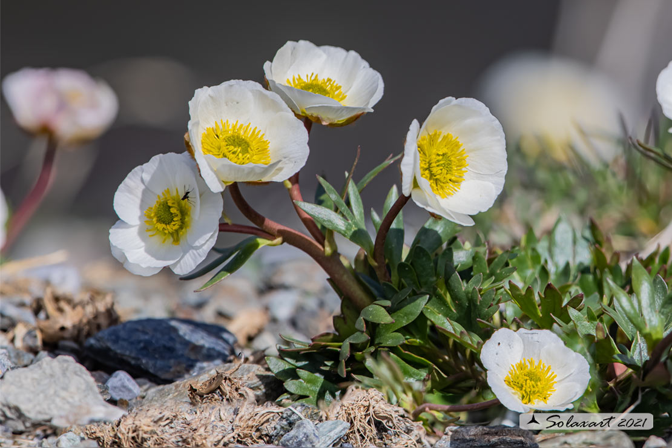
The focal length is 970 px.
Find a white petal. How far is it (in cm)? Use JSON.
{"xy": [409, 158], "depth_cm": 19.0}
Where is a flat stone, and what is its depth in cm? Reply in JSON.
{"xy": [162, 348], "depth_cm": 24.6}
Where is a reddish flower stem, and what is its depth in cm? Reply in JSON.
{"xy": [307, 247], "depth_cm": 21.8}
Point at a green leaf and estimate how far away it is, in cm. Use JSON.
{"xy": [338, 224], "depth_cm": 21.4}
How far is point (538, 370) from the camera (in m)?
0.197
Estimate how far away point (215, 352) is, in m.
0.249
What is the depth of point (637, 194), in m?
0.349
